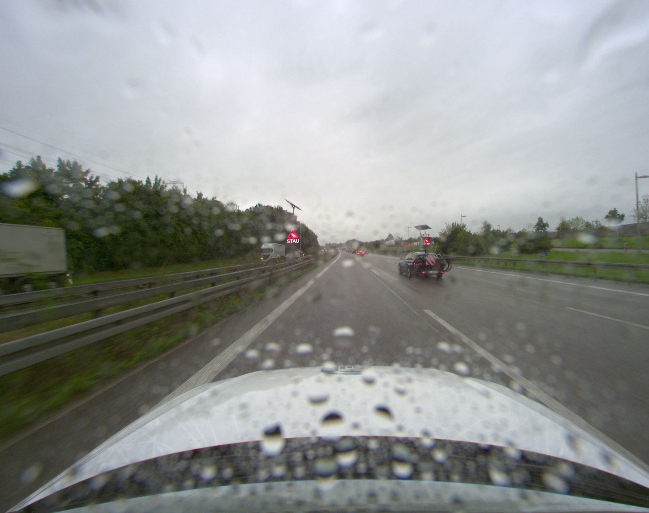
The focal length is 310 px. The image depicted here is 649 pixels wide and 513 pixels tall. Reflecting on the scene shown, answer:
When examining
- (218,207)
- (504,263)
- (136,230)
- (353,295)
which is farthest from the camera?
(218,207)

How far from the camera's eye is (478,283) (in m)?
13.6

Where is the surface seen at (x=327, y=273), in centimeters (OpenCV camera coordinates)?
(27, 119, 2245)

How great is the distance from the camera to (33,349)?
11.4 feet

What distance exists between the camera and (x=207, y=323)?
668 cm

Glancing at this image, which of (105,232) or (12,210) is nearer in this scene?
(12,210)

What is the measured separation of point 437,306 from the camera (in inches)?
323

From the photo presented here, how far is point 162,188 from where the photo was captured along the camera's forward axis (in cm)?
4768

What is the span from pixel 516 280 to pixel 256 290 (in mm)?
12294

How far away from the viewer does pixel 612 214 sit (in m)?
41.3

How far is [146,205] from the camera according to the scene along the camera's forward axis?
4930 cm

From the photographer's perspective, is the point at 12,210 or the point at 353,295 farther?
the point at 12,210

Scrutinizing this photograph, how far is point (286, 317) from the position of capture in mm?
7419

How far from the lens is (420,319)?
6.75 m

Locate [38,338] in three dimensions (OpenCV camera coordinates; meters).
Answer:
(-3.03, 0.86, 3.48)

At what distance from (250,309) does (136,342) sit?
3597mm

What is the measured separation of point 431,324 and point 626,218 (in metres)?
52.6

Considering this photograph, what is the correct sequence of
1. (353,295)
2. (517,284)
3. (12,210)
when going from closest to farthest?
1. (353,295)
2. (517,284)
3. (12,210)

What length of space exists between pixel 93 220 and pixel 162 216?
1097cm

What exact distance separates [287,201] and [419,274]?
1685cm

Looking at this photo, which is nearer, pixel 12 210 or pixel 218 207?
pixel 12 210

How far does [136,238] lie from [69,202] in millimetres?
7289

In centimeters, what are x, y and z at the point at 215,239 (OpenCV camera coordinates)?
(-2226, -342, 6480)
